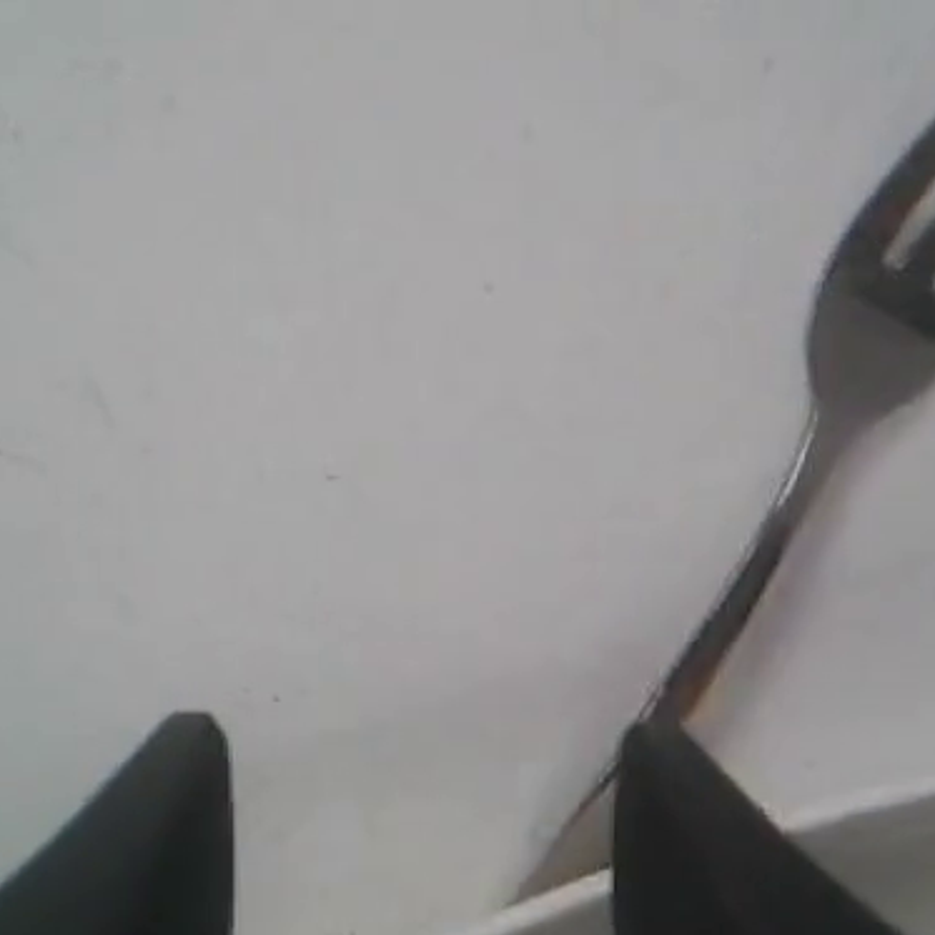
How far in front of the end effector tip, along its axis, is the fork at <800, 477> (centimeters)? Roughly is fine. 6
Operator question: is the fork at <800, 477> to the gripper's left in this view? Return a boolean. False
